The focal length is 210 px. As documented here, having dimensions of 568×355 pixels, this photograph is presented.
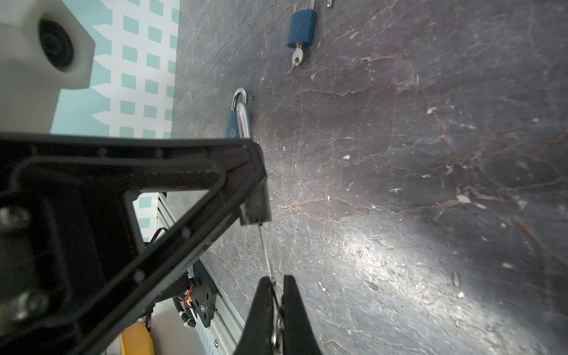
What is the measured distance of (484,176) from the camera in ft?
0.351

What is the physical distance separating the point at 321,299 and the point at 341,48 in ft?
0.634

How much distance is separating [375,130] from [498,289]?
3.89 inches

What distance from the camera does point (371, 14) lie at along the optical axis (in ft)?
0.480

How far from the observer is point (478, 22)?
0.351 ft

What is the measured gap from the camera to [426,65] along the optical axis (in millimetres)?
124

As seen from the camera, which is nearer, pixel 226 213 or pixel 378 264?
pixel 226 213

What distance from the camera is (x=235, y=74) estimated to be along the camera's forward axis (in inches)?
11.24

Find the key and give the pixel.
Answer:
(278, 327)

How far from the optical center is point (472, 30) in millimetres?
109

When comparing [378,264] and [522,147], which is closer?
[522,147]

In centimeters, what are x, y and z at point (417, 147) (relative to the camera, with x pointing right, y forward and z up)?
(8.0, 12.8, 1.7)

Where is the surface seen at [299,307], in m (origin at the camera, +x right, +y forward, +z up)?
(0.005, 0.074, -0.042)

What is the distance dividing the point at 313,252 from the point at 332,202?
47mm

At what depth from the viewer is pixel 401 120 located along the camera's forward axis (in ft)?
0.439

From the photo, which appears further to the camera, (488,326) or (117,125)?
(117,125)

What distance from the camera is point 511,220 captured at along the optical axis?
0.330 feet

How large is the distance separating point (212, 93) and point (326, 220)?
277 millimetres
